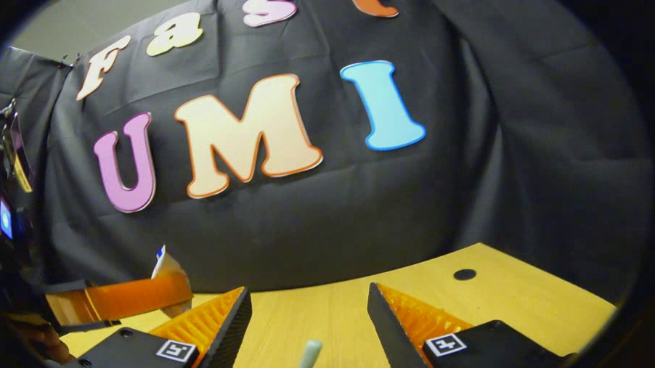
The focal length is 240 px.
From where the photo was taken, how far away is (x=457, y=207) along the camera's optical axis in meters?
0.536

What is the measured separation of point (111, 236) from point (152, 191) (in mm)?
223

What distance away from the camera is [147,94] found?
0.514 m

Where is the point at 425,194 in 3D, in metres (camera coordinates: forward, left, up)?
(0.537, -0.240, -0.028)

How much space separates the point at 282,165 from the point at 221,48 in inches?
19.49

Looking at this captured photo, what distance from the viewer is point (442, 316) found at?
0.303 ft

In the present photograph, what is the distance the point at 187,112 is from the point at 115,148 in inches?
10.68

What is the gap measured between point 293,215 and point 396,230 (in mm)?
253

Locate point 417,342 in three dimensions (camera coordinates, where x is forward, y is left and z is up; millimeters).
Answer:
(73, -42, -77)

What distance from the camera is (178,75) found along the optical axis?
1.784ft

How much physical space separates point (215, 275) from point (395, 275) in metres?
0.473

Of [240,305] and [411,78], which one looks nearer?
[240,305]

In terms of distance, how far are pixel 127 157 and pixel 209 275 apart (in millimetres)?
466

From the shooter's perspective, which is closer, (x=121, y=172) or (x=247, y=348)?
(x=247, y=348)

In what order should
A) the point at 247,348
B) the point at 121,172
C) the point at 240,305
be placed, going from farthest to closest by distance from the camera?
the point at 121,172 → the point at 247,348 → the point at 240,305

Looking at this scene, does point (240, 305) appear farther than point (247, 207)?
No

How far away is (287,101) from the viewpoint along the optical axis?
1.861 ft

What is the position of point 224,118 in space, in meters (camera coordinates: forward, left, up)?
(0.561, 0.272, 0.203)

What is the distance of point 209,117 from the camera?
1.833 feet

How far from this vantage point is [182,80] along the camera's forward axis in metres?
0.549

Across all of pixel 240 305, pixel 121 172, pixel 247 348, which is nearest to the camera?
pixel 240 305

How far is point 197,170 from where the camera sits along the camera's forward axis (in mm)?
552

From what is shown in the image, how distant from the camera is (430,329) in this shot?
82 millimetres
